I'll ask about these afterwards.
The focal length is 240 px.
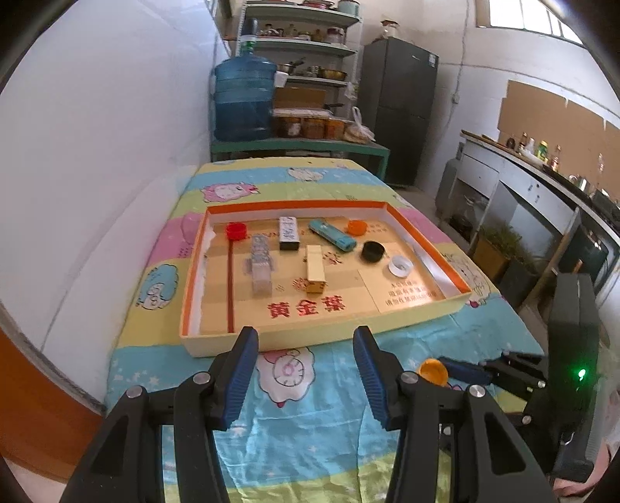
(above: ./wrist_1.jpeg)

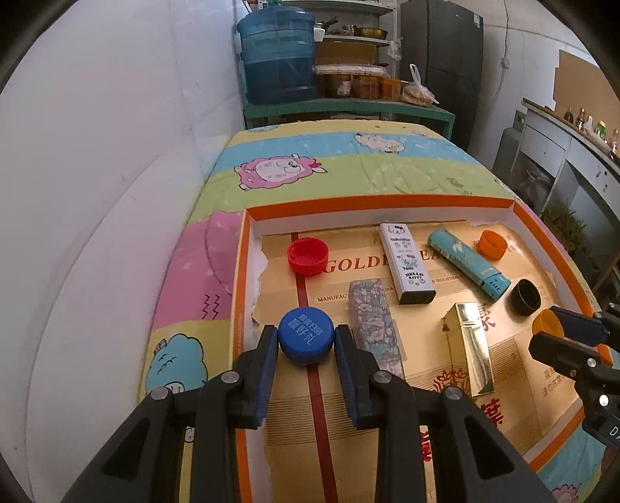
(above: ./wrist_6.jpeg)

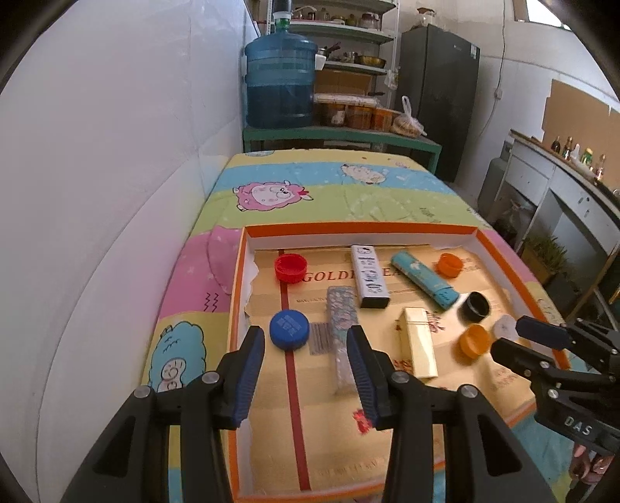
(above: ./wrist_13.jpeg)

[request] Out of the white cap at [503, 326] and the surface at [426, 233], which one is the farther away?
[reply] surface at [426, 233]
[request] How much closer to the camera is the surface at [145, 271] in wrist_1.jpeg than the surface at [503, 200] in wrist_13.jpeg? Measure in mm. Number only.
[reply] 787
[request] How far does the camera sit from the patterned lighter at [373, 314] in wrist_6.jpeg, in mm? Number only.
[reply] 124
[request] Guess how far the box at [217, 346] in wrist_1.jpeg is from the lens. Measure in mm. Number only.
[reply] 172
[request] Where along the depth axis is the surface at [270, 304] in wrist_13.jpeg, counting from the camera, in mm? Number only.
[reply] 198
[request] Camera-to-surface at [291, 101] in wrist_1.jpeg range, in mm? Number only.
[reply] 900
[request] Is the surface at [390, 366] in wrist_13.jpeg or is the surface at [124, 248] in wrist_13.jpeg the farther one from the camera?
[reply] surface at [124, 248] in wrist_13.jpeg
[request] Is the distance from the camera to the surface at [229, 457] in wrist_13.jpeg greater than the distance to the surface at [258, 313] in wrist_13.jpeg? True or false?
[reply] False
